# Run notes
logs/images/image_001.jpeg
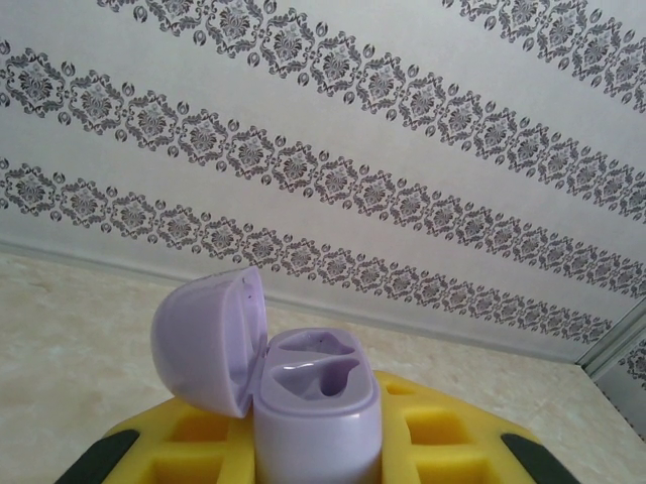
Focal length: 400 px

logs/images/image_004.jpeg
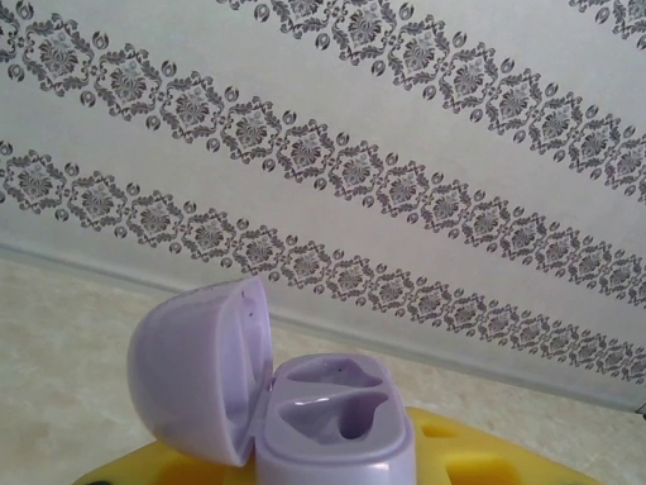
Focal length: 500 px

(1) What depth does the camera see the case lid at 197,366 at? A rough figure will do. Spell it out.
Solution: Six centimetres.
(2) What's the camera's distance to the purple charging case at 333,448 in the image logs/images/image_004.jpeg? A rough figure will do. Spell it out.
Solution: Six centimetres.
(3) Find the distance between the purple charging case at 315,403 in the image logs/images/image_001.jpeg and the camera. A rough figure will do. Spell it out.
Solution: Six centimetres.
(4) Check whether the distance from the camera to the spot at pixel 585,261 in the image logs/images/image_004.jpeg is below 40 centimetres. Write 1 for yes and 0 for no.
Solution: 0
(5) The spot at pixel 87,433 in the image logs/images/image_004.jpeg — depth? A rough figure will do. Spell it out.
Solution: Forty centimetres.
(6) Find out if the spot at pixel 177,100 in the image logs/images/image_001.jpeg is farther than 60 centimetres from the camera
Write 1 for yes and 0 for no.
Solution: 0
